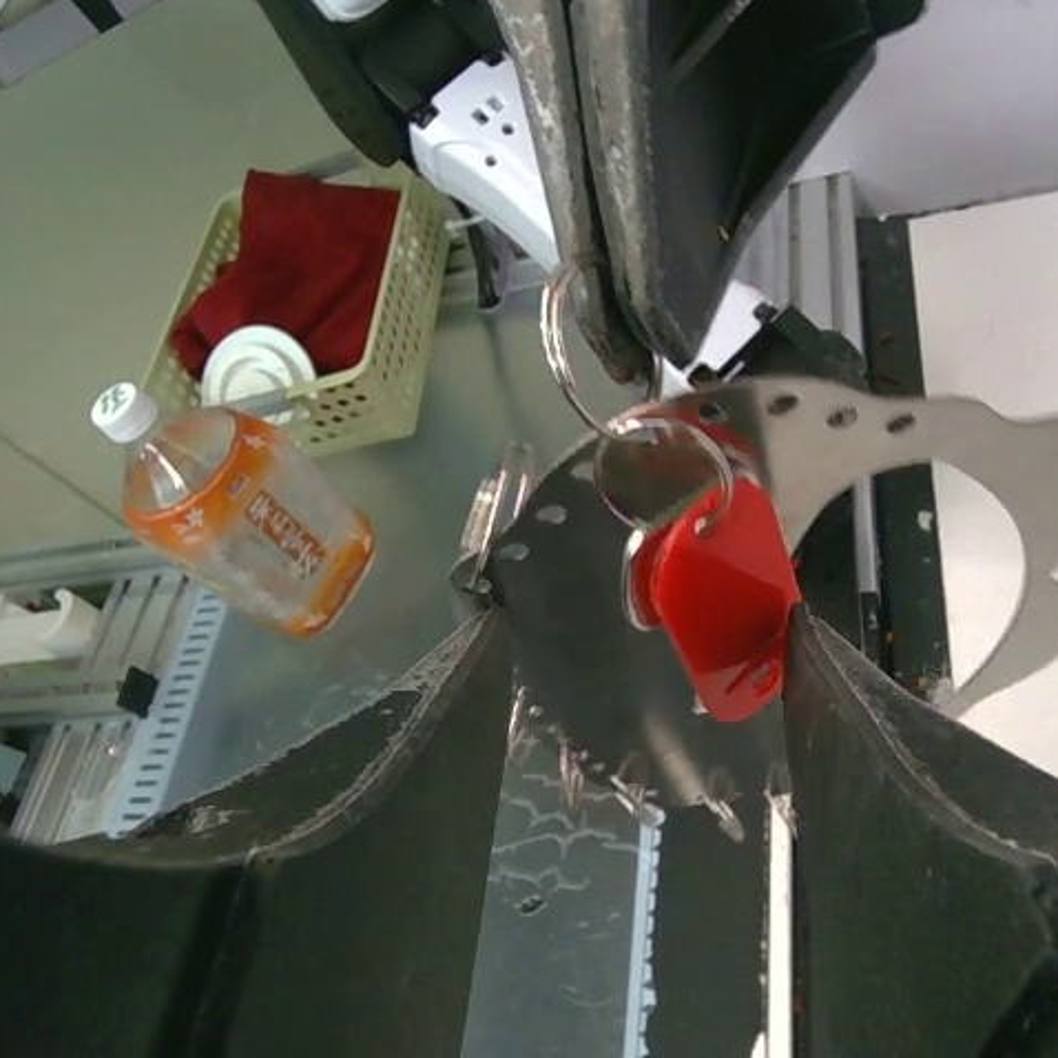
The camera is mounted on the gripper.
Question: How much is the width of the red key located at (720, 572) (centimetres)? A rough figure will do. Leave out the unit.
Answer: 2

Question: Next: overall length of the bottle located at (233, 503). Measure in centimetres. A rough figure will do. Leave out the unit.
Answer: 19

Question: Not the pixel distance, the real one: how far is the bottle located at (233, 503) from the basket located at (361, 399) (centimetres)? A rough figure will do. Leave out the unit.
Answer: 16

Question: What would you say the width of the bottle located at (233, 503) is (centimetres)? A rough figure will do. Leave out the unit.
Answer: 9

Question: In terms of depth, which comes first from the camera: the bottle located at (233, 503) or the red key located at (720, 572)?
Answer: red key

